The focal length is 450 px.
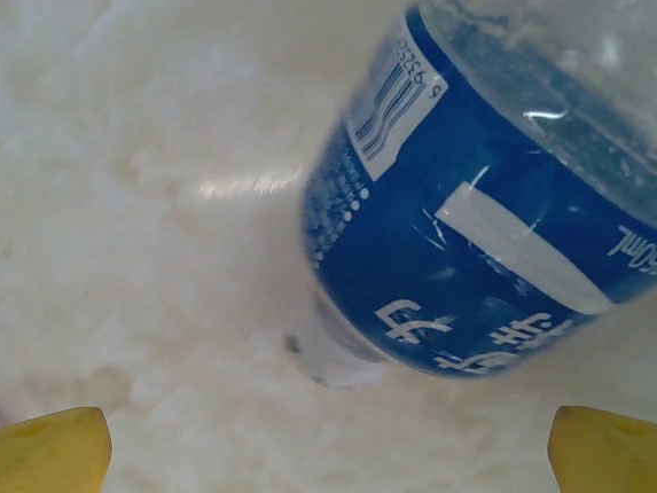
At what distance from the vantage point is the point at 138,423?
0.689 feet

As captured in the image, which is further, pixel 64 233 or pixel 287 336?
pixel 64 233

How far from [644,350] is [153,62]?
0.175 metres

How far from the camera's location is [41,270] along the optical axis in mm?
199

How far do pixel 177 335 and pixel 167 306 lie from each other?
0.013 metres

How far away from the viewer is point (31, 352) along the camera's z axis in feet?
0.725

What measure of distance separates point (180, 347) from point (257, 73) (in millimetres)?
113

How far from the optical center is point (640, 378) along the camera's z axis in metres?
0.129

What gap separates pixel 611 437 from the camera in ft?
0.245

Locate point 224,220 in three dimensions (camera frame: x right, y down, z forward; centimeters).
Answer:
(-3.7, -0.9, 15.9)

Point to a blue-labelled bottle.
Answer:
(499, 197)

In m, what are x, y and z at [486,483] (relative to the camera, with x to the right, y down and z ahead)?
(0.056, 0.084, 0.157)

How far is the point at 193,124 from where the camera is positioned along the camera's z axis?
5.96 inches

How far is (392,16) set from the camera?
122mm

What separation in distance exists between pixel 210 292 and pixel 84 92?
3.36 inches

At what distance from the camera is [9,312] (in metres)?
0.217
